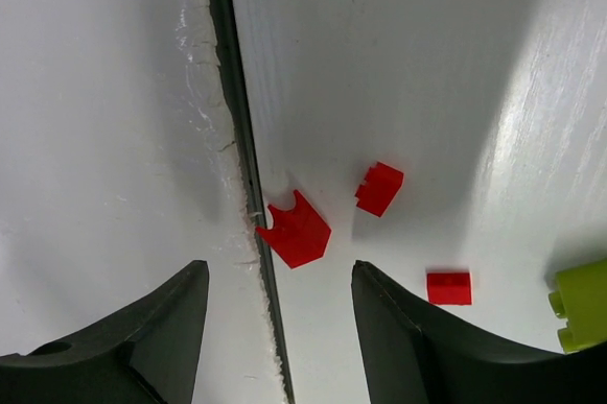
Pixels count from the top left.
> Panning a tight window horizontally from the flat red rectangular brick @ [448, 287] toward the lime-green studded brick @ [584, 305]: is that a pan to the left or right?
right
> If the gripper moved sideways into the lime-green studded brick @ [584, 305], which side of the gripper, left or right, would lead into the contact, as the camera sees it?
right
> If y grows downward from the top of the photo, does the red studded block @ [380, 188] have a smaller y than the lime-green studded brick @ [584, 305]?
yes
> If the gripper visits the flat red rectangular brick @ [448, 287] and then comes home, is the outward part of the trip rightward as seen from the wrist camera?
yes
